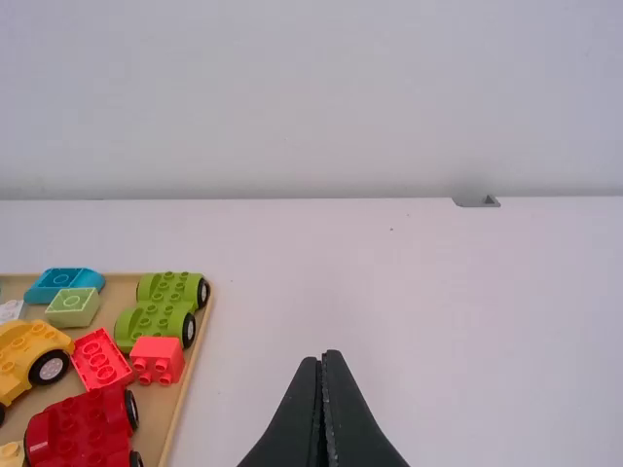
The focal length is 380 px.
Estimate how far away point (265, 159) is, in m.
0.566
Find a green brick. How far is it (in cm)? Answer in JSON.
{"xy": [72, 308], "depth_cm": 33.9}
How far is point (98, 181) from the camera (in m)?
0.576
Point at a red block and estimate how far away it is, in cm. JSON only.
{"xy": [157, 357], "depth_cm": 28.4}
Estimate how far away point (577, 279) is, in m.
0.411
